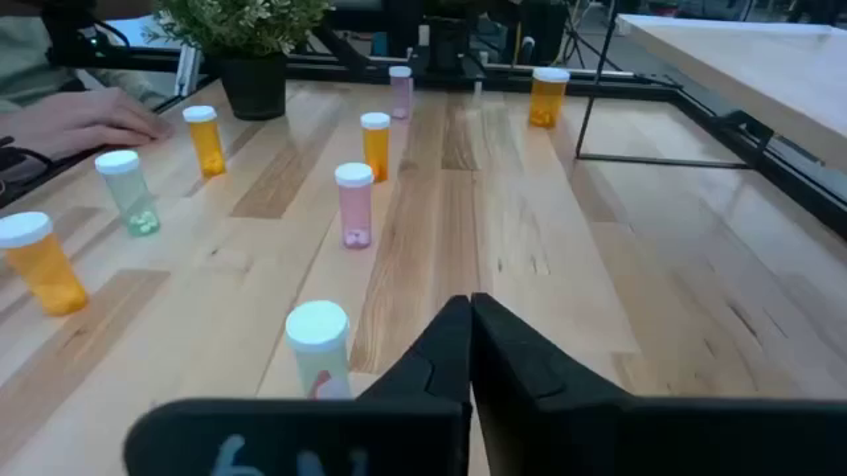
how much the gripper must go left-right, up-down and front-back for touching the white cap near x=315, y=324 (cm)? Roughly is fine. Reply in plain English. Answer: Estimate: 6 cm to the left, 4 cm down and 6 cm forward.
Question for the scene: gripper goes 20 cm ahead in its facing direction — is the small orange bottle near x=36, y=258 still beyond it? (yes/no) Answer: No
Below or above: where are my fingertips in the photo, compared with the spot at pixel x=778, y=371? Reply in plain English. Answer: In the photo, the fingertips are above the spot at pixel x=778, y=371.
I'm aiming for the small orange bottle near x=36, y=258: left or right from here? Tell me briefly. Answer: Confirmed: left.
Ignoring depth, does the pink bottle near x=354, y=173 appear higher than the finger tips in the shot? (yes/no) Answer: Yes.
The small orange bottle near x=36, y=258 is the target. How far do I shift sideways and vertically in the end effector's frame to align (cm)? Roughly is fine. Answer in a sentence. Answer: To line the gripper up with the small orange bottle near x=36, y=258 in its own frame, it should move 23 cm to the left and 4 cm down.
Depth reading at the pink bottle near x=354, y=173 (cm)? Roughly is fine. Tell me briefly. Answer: 30 cm or so.
